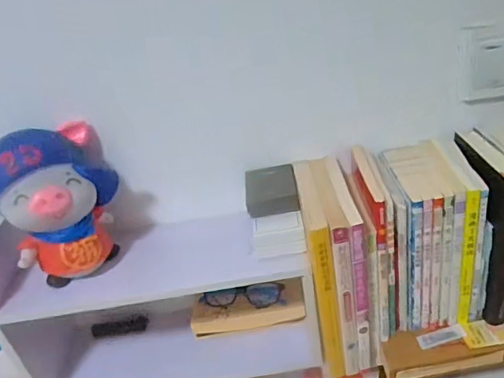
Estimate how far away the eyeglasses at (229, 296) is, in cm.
72.9
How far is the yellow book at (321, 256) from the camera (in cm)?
65.0
